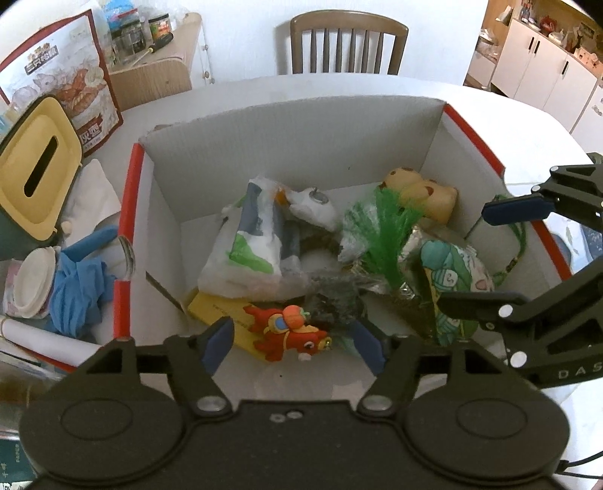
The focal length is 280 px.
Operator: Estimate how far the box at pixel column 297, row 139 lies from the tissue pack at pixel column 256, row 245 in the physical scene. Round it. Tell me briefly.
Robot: Close to 11cm.
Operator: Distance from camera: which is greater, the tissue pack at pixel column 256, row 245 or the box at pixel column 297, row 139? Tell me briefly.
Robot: The box, by depth.
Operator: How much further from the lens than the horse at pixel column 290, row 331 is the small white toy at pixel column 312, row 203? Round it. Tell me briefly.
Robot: Just about 7cm.
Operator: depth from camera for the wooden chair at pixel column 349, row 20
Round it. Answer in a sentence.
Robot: Its depth is about 71cm.
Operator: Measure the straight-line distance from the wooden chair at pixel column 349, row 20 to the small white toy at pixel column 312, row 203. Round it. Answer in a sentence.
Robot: It's about 93cm.
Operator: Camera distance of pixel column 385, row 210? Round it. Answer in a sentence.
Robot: It's roughly 20cm from the lens.
